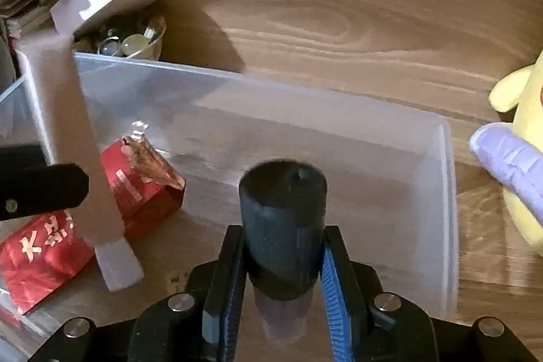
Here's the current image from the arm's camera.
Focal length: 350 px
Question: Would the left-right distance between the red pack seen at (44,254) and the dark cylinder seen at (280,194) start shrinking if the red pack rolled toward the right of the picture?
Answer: Yes

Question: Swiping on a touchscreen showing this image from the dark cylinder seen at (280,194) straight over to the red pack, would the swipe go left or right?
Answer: Left

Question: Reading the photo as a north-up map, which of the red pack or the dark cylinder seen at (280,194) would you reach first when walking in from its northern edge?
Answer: The dark cylinder

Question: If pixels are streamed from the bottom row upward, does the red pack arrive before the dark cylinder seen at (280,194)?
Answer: Yes

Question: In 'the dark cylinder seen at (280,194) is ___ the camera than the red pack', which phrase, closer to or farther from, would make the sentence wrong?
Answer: Farther from

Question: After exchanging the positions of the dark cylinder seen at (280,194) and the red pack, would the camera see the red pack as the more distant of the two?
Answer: No

